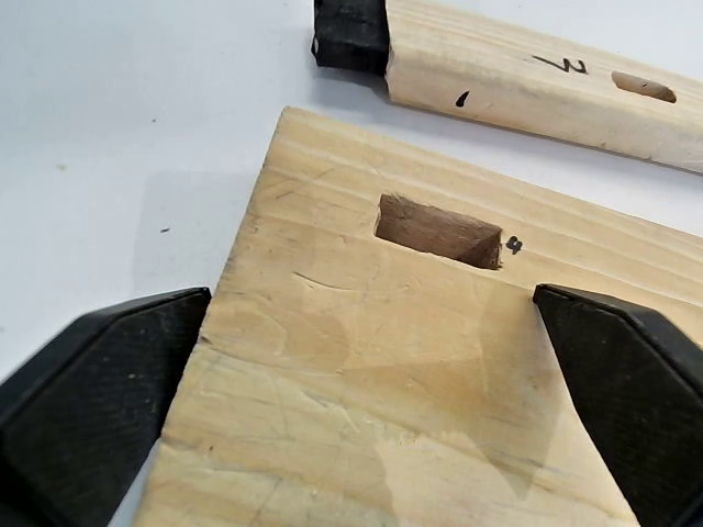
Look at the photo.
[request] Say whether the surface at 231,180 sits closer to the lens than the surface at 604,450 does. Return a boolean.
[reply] false
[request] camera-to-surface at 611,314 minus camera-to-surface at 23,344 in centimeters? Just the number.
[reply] -2.2
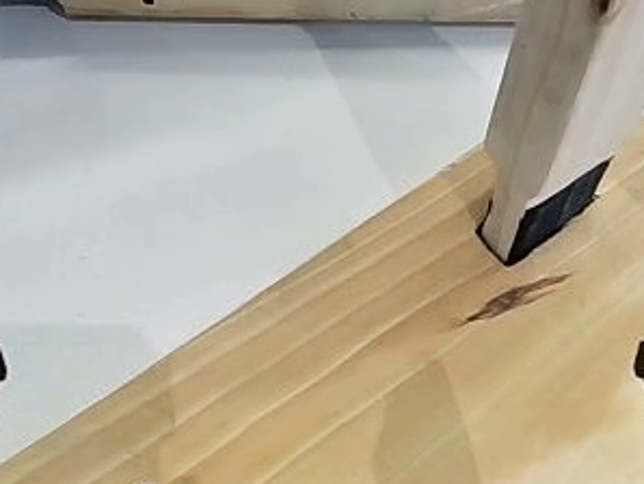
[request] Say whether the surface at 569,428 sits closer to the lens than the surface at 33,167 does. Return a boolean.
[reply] true
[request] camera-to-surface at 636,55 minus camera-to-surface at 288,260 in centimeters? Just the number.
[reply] -4.9
